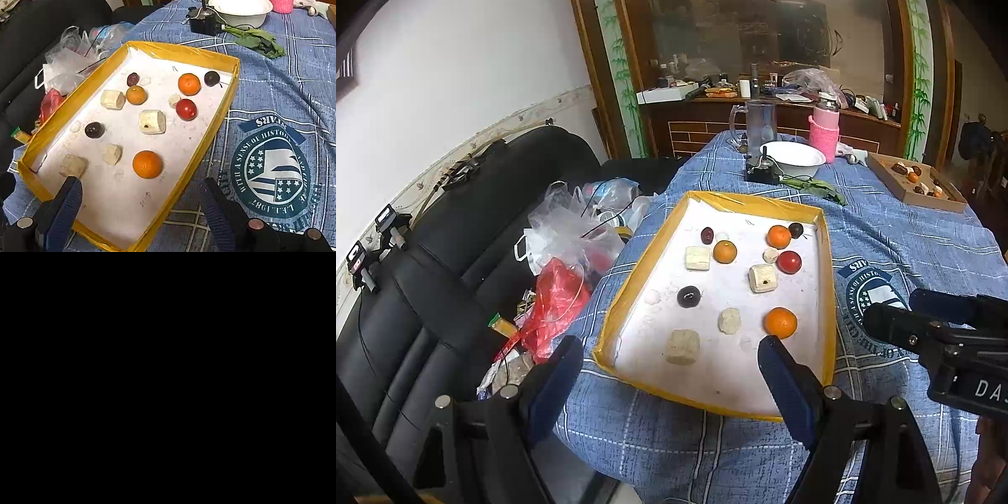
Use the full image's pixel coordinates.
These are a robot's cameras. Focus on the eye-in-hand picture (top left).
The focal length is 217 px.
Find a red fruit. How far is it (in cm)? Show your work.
Location: (185, 109)
Edge pixels: (180, 100), (193, 119)
Span in the image = √((193 − 180)² + (119 − 100)²) = 23 px
Real span ≈ 3.2 cm
Depth = focal length × real span ÷ span in the image = 217 × 3.2 ÷ 23 = 30.2 cm
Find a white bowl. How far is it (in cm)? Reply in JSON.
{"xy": [240, 8], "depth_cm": 42.5}
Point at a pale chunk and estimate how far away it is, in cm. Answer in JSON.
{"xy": [73, 165], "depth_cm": 28.2}
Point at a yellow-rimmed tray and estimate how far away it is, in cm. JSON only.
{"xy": [223, 107], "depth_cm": 26.9}
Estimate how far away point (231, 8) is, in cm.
43.2
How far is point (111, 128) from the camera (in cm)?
33.5
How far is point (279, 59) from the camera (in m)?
0.315
